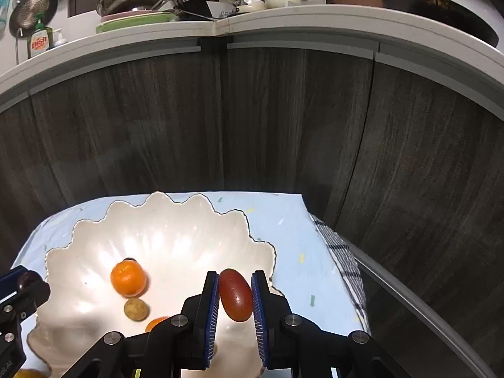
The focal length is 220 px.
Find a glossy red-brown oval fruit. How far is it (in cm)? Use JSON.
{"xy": [236, 295], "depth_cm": 10.3}
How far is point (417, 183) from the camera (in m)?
0.223
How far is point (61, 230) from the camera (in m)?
0.329
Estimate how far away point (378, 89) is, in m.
0.215
